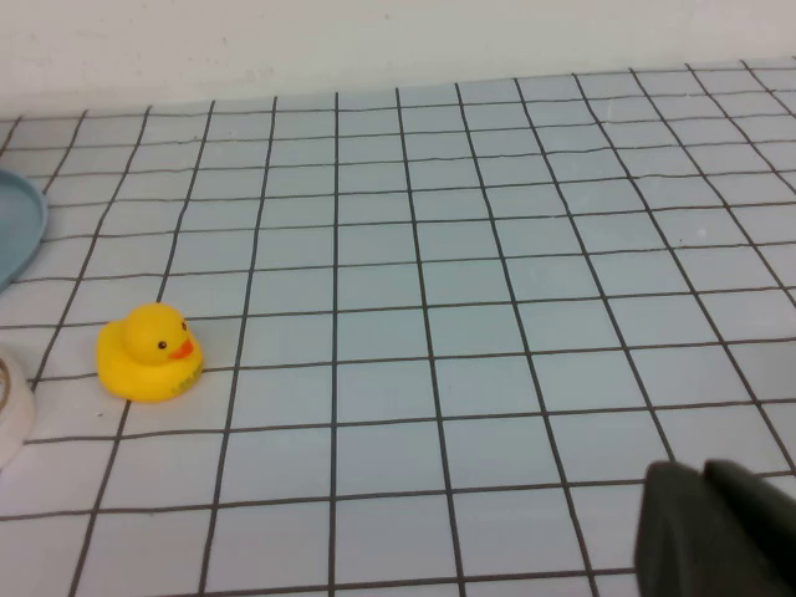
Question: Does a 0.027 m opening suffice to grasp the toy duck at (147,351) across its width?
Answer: no

